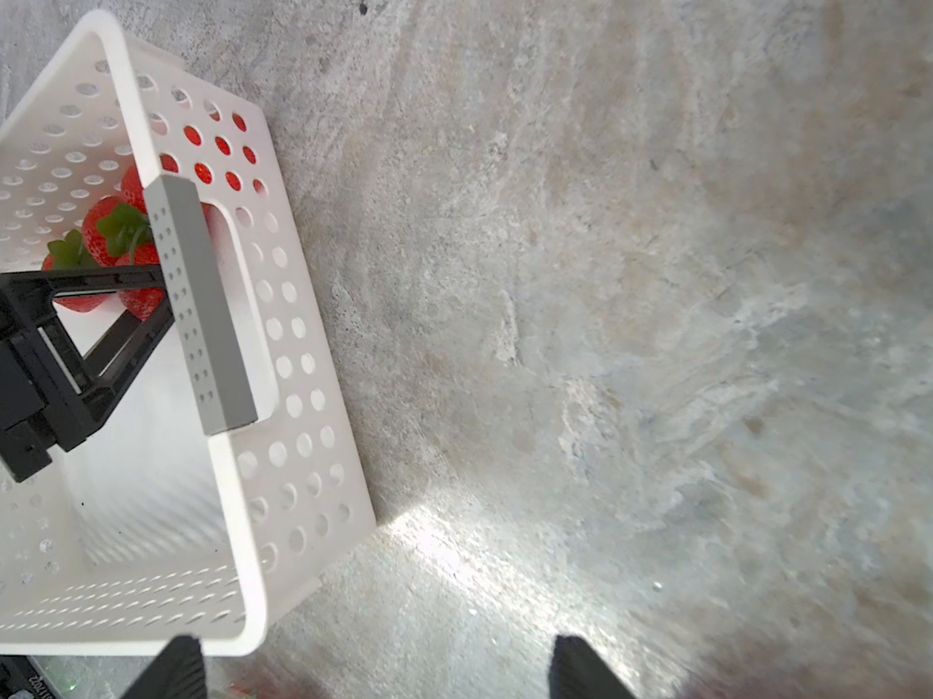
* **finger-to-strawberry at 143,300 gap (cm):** 21.9
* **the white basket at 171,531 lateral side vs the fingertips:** left
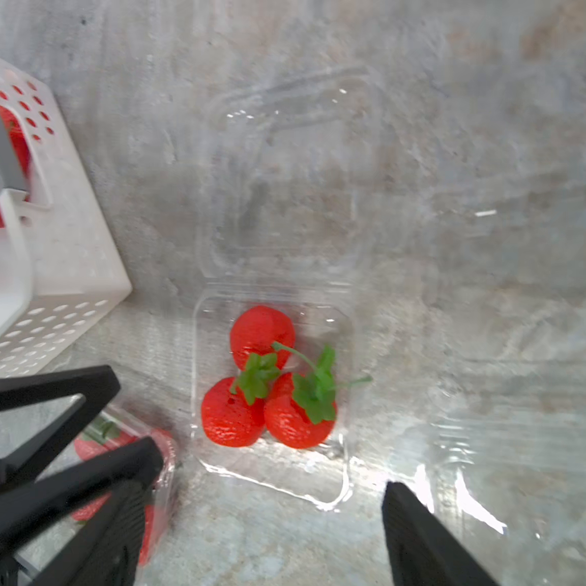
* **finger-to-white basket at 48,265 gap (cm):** 18.9
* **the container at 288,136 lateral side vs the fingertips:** right
